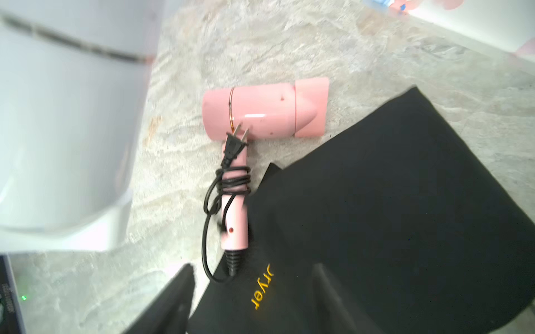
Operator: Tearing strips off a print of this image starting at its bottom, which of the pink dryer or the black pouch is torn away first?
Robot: the black pouch
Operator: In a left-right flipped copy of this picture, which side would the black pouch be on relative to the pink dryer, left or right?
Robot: left
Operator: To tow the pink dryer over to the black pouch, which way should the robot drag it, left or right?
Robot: right
